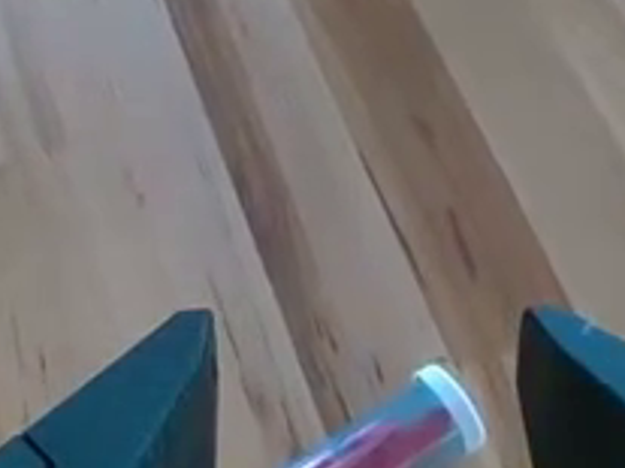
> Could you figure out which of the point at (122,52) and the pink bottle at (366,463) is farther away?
Of the point at (122,52) and the pink bottle at (366,463), the one farther from the camera is the point at (122,52).
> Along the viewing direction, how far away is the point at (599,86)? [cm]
The picture puts the point at (599,86) at a depth of 35.1 cm.
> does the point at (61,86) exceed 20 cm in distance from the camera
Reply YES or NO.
YES
